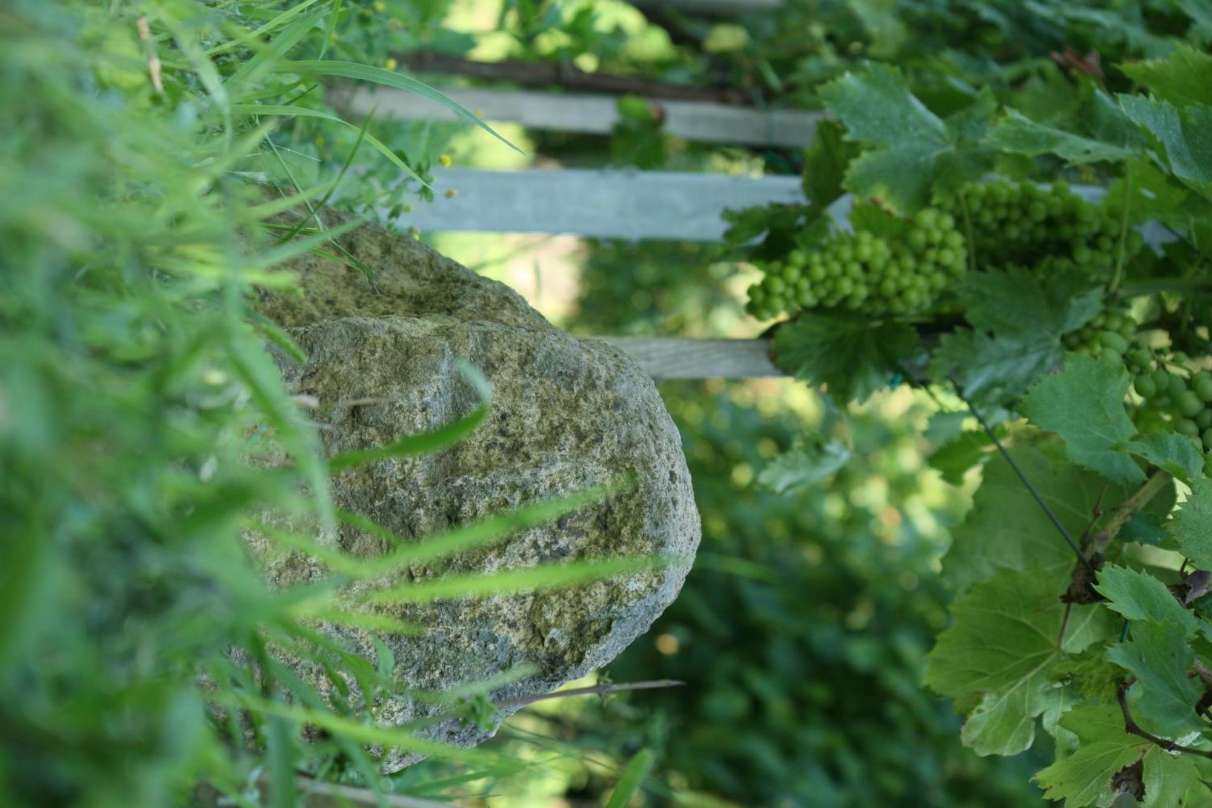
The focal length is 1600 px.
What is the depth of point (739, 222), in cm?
147.1
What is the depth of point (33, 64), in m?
0.666
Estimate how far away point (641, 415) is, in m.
1.010
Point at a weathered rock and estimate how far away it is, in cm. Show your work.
Position in the image: (488, 468)
Edges: (350, 239), (601, 665)
Size in the image = sqrt((601 - 350)^2 + (665 - 239)^2) = 494 px
Actual size ≈ 30.8 cm
Distance = focal length * actual size / size in the image = 1600 * 30.8 / 494 = 99.8 cm
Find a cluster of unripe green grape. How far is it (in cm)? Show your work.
Position in the image: (865, 271)
Edges: (749, 297), (965, 249)
Size in the image = sqrt((965 - 749)^2 + (297 - 249)^2) = 221 px
Actual size ≈ 19.1 cm
Distance = focal length * actual size / size in the image = 1600 * 19.1 / 221 = 138.3 cm
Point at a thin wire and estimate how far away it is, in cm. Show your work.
Position in the image: (1024, 479)
Edges: (951, 382), (1094, 571)
Size in the image = sqrt((1094 - 951)^2 + (571 - 382)^2) = 237 px
Actual size ≈ 18.6 cm
Distance = focal length * actual size / size in the image = 1600 * 18.6 / 237 = 125.6 cm
